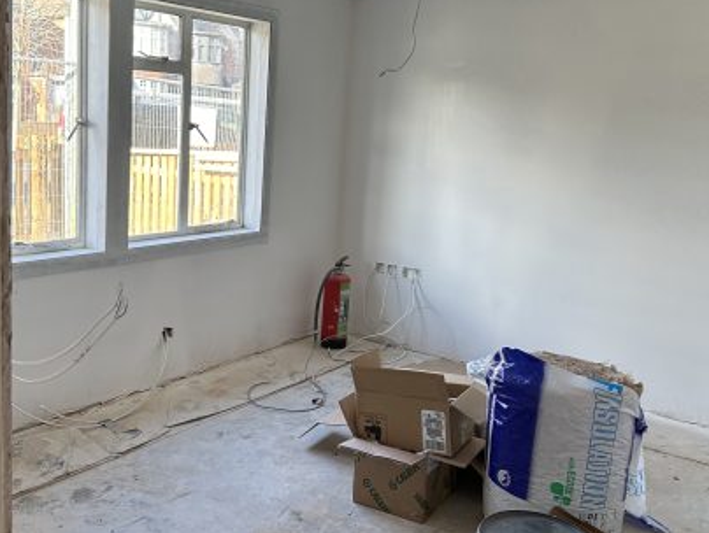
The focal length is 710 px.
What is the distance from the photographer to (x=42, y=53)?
10.7 feet

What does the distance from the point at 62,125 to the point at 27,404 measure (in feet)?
4.45

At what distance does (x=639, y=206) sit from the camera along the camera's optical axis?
13.4 ft

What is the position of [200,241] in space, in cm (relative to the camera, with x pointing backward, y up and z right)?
(-414, 15, -90)

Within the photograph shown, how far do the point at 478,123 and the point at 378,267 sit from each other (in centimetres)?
128

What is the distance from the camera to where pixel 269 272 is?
4730 mm

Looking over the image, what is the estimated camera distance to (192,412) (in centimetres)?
377

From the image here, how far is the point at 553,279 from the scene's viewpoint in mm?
4414

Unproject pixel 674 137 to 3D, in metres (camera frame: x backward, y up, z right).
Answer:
(-3.91, 0.71, 1.75)

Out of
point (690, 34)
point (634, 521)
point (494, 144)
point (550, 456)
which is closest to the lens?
point (550, 456)

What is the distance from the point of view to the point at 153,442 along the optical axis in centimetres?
340

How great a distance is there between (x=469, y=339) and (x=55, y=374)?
8.52ft

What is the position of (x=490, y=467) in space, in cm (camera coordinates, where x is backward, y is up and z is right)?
(-268, -73, 50)

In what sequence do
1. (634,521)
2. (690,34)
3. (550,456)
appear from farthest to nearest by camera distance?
(690,34), (634,521), (550,456)

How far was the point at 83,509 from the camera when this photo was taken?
2.81m

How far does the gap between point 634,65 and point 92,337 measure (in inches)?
130

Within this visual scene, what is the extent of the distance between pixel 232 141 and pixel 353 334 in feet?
5.74

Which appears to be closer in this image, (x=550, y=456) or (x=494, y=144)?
(x=550, y=456)

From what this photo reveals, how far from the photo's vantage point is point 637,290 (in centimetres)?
414

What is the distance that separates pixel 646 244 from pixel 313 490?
2.34 m

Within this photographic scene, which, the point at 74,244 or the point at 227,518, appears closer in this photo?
the point at 227,518

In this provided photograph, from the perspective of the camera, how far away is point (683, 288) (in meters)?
3.99
